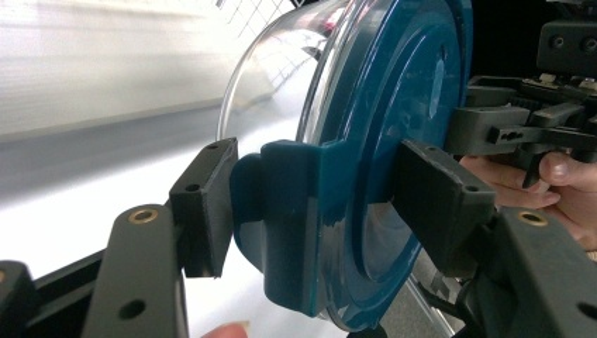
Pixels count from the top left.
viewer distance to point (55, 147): 240 mm
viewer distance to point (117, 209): 246 mm
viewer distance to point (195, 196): 75 mm
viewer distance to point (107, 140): 267 mm
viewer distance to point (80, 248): 218 mm
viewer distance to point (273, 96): 122 mm
